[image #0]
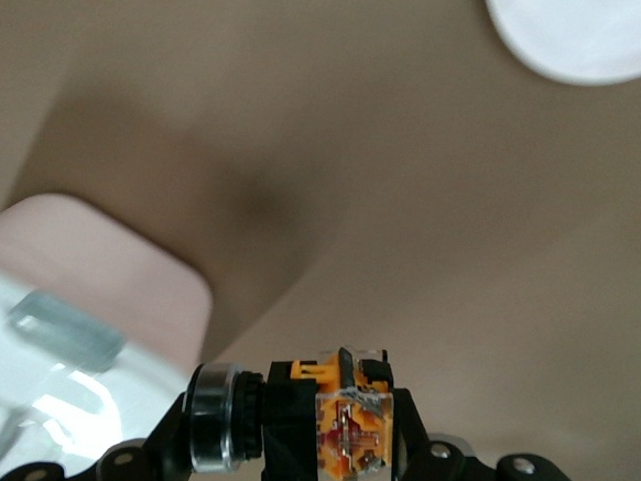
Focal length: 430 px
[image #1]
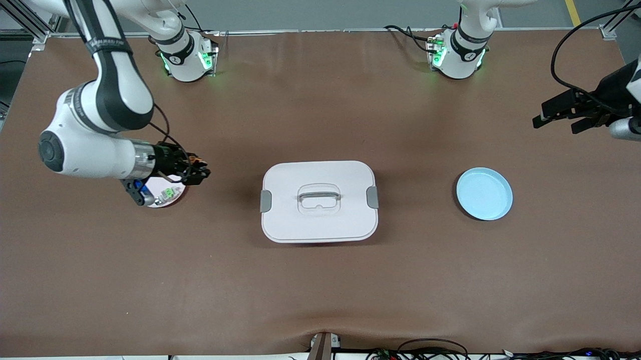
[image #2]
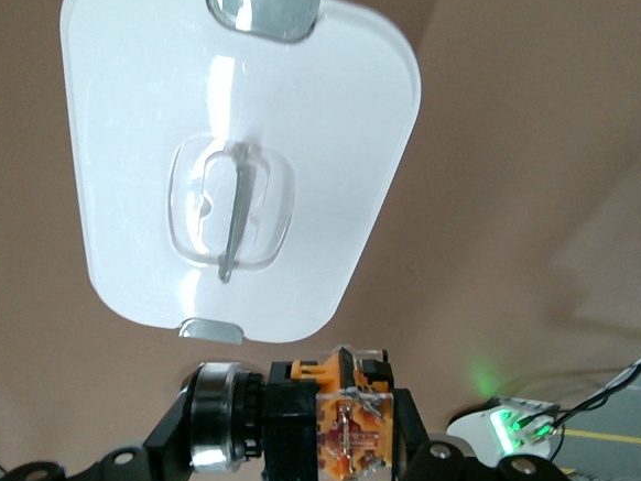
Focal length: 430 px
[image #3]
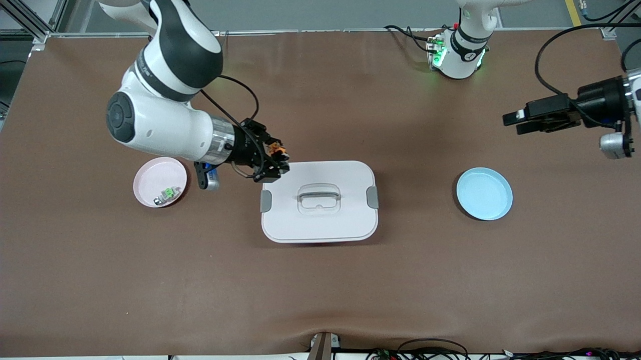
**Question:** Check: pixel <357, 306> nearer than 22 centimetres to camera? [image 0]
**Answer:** no

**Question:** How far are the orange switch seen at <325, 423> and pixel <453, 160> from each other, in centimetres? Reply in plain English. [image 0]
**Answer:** Approximately 27.8 centimetres.

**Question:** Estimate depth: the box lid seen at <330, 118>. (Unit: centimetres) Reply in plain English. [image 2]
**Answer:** Its depth is about 30.3 centimetres.

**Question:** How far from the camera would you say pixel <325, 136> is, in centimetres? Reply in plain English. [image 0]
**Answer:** Estimated at 34.7 centimetres.

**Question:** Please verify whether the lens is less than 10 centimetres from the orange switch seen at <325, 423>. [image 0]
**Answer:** no

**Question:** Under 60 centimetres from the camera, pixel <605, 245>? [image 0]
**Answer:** yes

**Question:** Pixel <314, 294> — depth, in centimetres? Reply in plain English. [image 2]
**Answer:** Looks like 41.6 centimetres.

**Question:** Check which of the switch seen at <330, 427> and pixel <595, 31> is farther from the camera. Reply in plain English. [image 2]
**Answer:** Pixel <595, 31>, by depth.

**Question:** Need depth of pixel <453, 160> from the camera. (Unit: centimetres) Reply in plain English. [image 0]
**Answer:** 35.3 centimetres or so.

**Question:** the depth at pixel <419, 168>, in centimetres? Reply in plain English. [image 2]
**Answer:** Somewhere near 51.1 centimetres.

